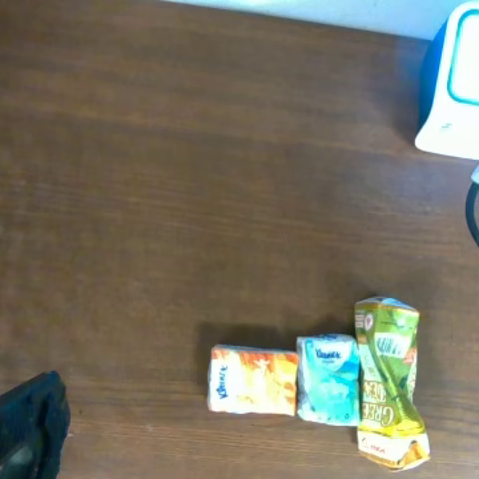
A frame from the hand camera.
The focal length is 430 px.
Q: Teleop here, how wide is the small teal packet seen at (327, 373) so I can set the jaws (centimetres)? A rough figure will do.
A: Looks like 5cm.
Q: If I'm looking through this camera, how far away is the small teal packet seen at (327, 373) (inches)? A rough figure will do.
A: Maybe 14in.
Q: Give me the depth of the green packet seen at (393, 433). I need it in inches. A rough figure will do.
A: I'd say 14in.
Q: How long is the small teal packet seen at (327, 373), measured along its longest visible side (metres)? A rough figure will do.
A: About 0.07m.
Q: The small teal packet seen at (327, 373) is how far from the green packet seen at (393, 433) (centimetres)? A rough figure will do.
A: roughly 7cm
